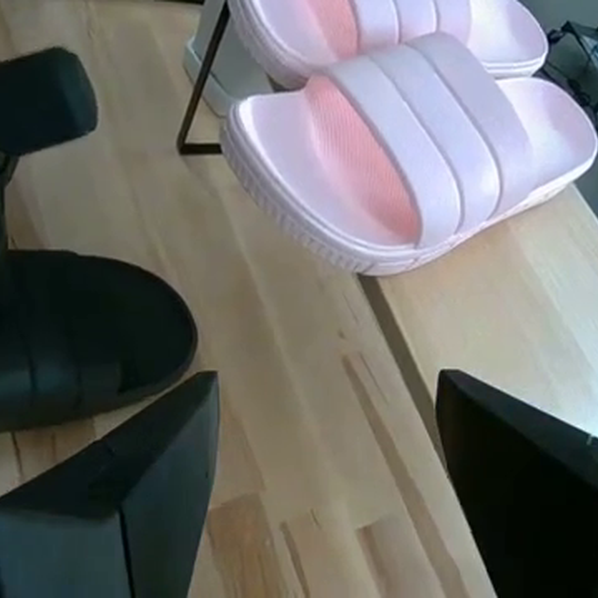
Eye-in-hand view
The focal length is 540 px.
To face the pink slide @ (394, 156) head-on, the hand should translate three centimetres to the right and three centimetres up.
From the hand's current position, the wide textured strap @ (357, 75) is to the right.
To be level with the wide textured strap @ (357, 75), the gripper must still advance seventeen centimetres.
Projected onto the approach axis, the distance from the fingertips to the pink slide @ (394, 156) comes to fourteen centimetres.
